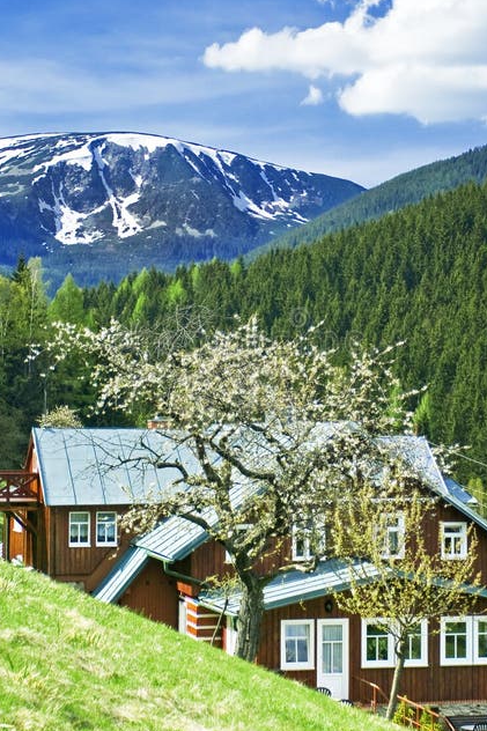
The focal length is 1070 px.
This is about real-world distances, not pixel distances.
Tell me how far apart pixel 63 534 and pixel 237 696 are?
3585 centimetres

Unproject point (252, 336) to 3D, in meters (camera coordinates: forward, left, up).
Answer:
(32.96, -0.29, 0.90)

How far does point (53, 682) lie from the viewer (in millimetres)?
11343

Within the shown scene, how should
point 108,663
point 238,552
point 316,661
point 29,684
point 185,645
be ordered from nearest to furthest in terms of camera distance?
point 29,684 → point 108,663 → point 185,645 → point 238,552 → point 316,661

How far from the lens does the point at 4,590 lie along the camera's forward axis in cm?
1517

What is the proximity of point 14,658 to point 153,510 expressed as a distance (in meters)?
16.3

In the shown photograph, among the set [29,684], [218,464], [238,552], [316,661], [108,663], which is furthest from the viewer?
[218,464]

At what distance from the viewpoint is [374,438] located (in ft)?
104

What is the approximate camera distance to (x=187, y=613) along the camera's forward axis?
4196cm

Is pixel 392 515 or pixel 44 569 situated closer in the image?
pixel 392 515

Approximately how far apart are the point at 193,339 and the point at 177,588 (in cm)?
1913

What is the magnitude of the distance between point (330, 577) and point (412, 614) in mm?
5221

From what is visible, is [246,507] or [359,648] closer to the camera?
[246,507]

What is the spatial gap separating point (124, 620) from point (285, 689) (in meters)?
2.87

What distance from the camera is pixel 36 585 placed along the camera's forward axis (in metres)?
17.4

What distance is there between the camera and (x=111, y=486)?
50.2 meters

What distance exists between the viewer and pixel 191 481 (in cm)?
2659

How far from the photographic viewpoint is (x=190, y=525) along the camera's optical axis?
39934 mm

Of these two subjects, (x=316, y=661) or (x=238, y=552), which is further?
(x=316, y=661)

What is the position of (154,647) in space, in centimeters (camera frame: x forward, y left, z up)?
(1621, 134, -422)

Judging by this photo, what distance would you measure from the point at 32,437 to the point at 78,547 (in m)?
6.14

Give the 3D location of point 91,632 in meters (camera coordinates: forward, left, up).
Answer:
(14.75, 2.07, -3.64)

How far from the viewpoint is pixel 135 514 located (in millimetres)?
33767
